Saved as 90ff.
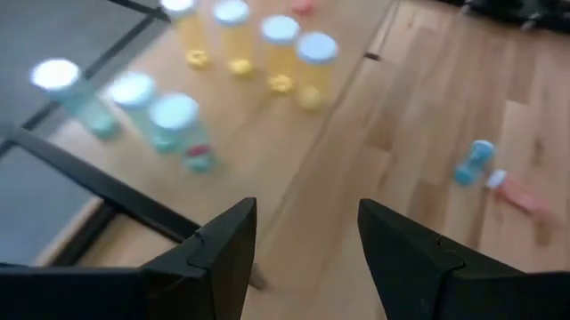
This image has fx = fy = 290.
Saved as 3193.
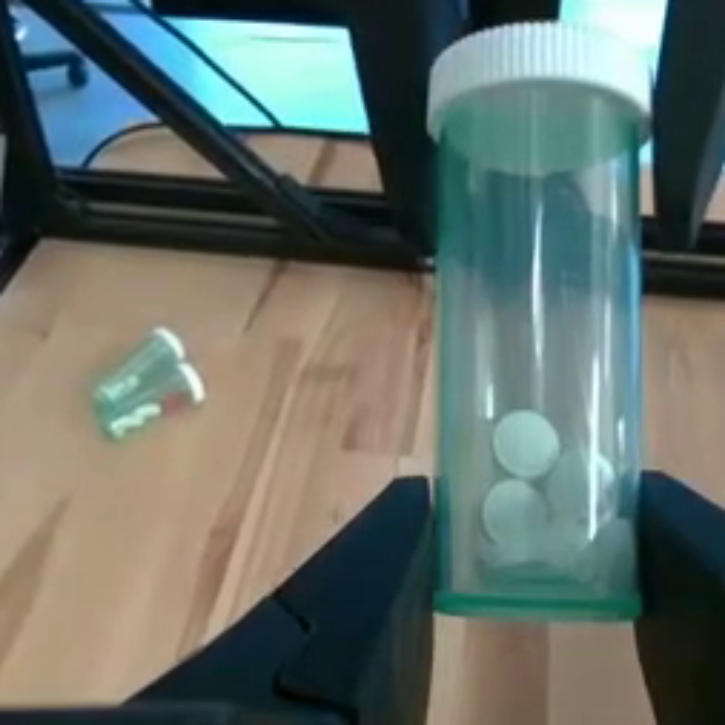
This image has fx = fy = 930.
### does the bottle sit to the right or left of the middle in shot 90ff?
left

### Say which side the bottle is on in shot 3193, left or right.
right

